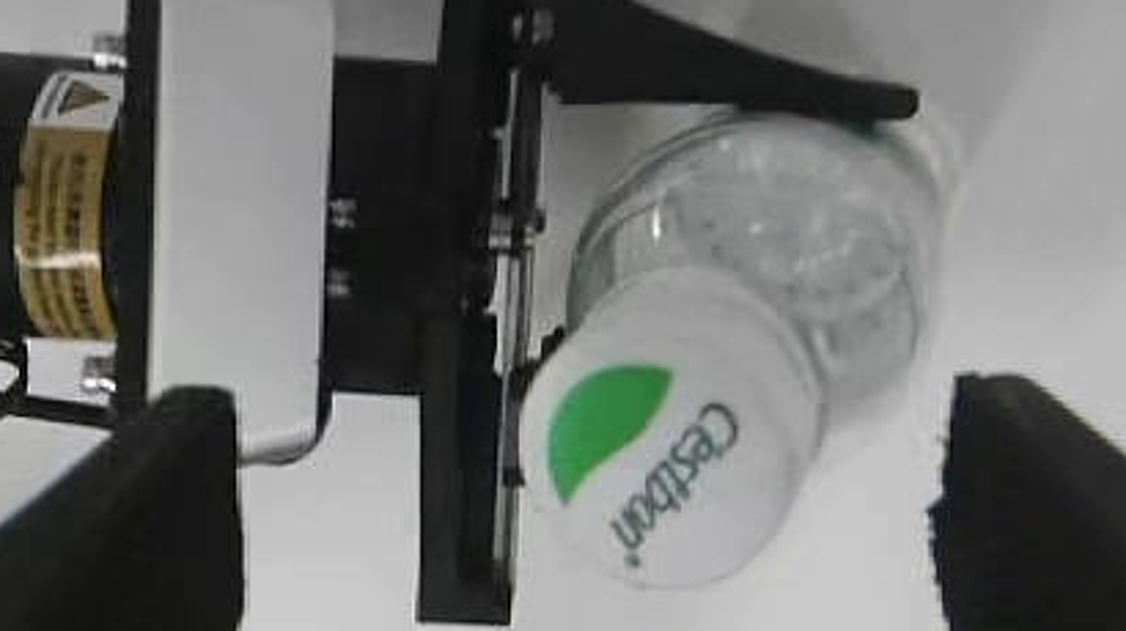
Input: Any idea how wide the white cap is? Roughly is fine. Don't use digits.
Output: Three centimetres
